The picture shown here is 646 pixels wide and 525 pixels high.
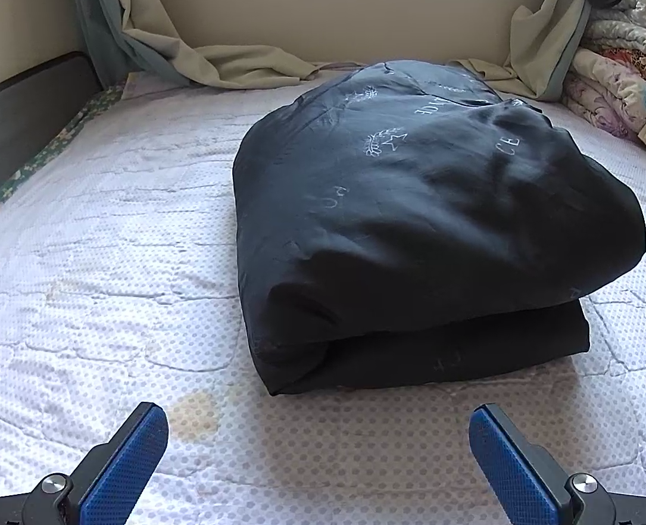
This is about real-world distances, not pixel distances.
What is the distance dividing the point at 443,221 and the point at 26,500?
182 mm

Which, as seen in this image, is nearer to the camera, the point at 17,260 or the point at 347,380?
the point at 347,380

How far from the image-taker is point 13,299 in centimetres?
29.9

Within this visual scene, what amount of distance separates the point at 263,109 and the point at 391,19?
1.751 feet

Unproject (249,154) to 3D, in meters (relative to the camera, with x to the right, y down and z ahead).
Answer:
(-0.067, -0.102, 0.330)

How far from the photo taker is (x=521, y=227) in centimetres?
15.9

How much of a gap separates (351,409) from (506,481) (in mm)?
137

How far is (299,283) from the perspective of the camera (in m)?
0.169

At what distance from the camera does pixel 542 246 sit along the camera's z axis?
0.155 meters

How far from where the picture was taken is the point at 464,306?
0.537 feet

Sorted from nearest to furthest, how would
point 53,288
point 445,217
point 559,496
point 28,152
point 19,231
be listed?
1. point 559,496
2. point 445,217
3. point 53,288
4. point 19,231
5. point 28,152

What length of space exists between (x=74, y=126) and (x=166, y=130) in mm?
411

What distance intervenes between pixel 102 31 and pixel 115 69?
0.151 meters

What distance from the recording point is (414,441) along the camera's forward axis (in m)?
0.188

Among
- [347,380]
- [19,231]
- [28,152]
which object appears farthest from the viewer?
[28,152]

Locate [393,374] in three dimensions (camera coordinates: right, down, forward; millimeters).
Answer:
(41, 63, 203)

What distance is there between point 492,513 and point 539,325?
0.120 m

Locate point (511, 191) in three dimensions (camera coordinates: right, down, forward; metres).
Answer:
(0.093, -0.037, 0.164)

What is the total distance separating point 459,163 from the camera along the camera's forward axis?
17.8 centimetres

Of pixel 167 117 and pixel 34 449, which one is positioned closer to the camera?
pixel 34 449

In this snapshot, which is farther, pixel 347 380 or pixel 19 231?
pixel 19 231

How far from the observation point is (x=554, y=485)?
0.199ft

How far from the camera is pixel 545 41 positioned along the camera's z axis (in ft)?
2.412
